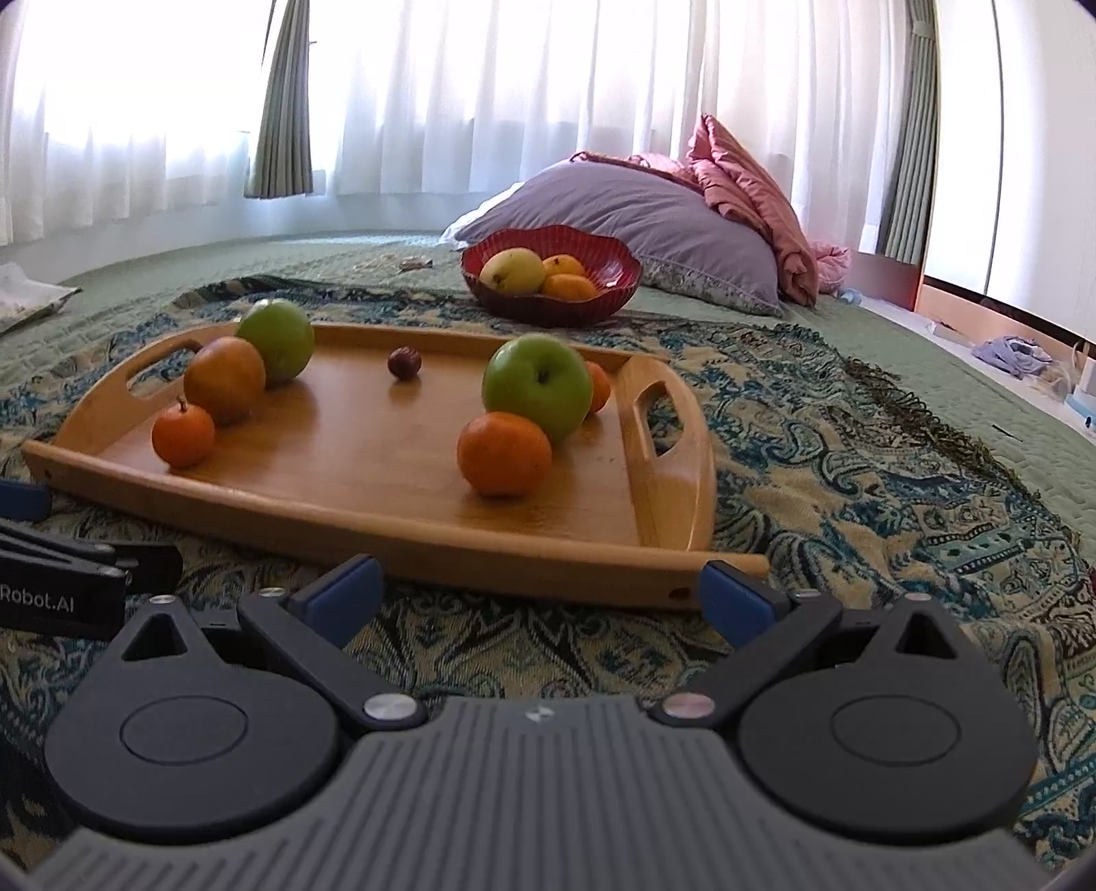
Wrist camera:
In the real world, how wide is the small orange at (504, 456)?
1) 4.1cm
2) 2.0cm
3) 5.8cm
4) 2.8cm
1) 4.1cm
Range to the yellow fruit at (515, 270)?
1) 90.5cm
2) 54.0cm
3) 19.3cm
4) 32.3cm
2) 54.0cm
How much is the width of the yellow fruit at (515, 270)?
1) 15.0cm
2) 3.3cm
3) 7.1cm
4) 31.7cm
3) 7.1cm
Ranking the green apple at (534, 375) and the purple pillow by distance from the camera, which comes out farther?
1) the green apple
2) the purple pillow
2) the purple pillow
